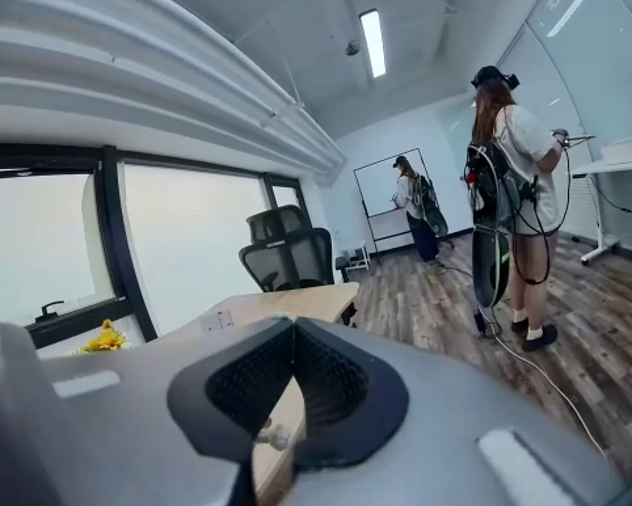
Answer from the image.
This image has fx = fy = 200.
(1) is point column 327, row 55 more distant from the lens than point column 429, row 152
Answer yes or no.
Solution: No
(2) is point column 382, row 66 more distant from the lens than point column 450, row 310
Answer yes or no.
Solution: Yes
(3) How far is point column 361, row 240 from me, looking through this camera? Reply in plain English.
Solution: Close to 3.52 m.
(4) What's the depth to point column 369, row 190? Reply in plain English.
Solution: It's roughly 3.19 m from the lens.
(5) Tell me the distance between the camera and point column 378, row 180. Reply in plain English.
Solution: That's 3.10 m.
